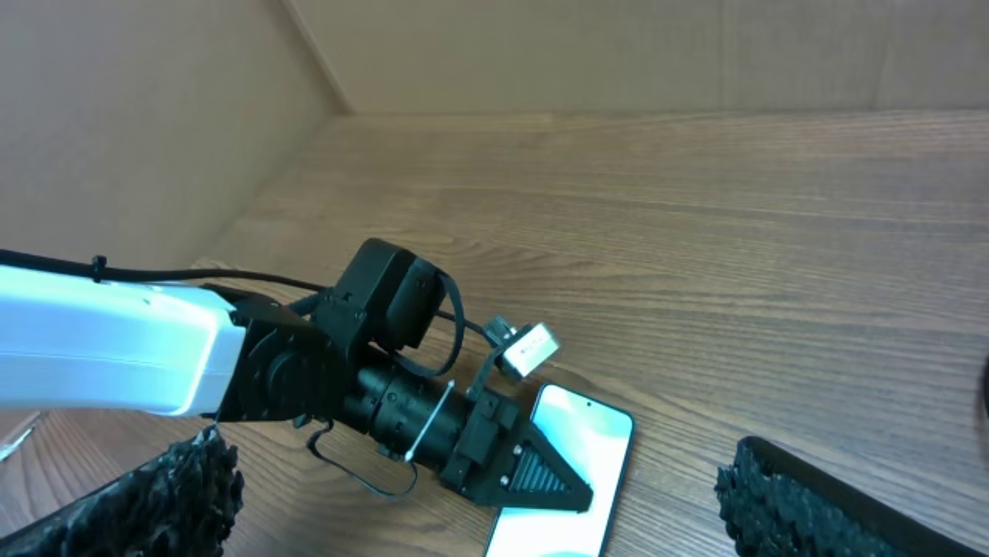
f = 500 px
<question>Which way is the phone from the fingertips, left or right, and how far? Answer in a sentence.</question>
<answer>Measured sideways from the fingers, the position of the phone is 0.070 metres to the right.</answer>
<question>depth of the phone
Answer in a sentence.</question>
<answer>The image puts the phone at a depth of 0.378 metres.</answer>
